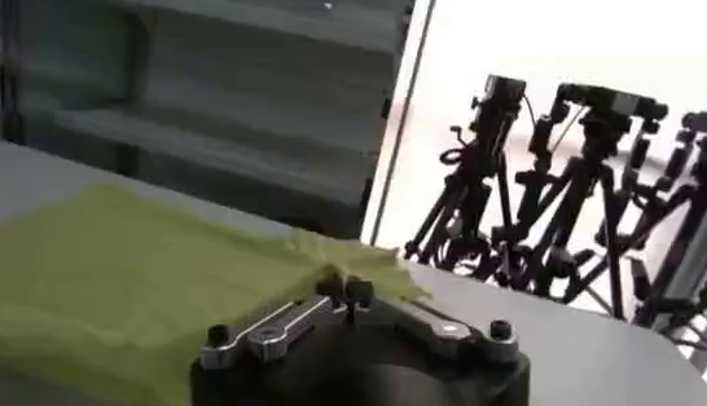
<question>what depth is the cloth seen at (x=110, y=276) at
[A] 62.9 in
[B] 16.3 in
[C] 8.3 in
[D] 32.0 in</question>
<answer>B</answer>
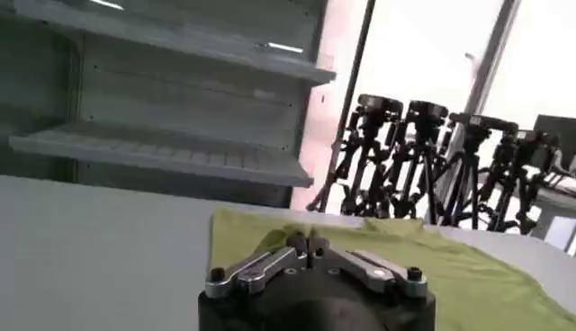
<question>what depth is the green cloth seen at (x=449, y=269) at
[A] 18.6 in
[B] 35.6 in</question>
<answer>A</answer>
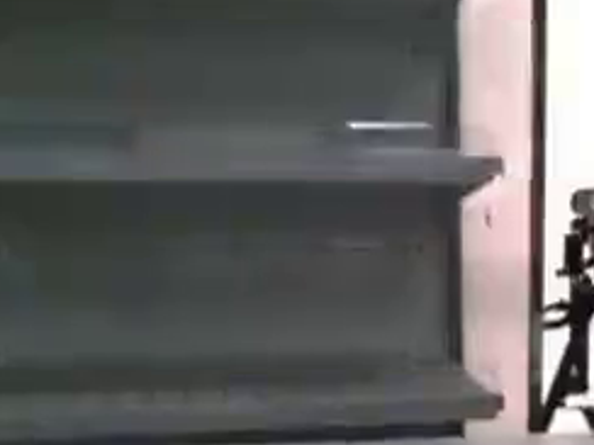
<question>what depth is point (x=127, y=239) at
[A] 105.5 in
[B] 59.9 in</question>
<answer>B</answer>
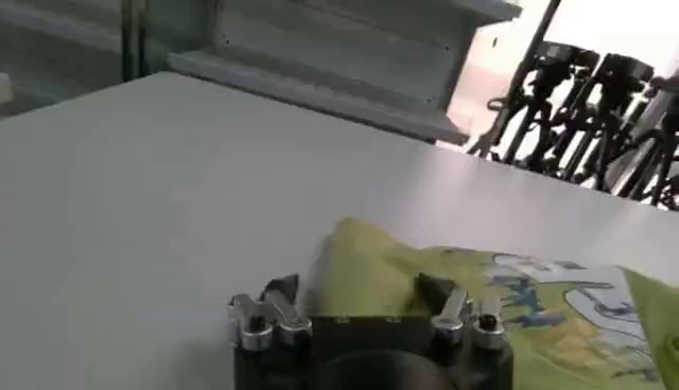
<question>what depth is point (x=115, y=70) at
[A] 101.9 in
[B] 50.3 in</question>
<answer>B</answer>
